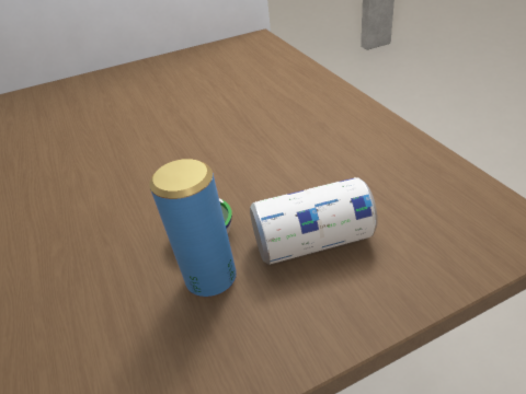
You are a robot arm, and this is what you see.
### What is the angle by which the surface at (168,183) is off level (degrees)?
approx. 0 degrees

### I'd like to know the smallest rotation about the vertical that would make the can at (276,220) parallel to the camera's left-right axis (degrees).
approx. 14 degrees

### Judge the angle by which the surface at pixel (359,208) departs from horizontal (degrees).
approx. 48 degrees

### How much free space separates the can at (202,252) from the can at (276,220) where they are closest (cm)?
approx. 3 cm

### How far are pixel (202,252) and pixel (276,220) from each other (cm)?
approx. 8 cm

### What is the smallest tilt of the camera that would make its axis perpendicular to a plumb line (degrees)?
approx. 38 degrees

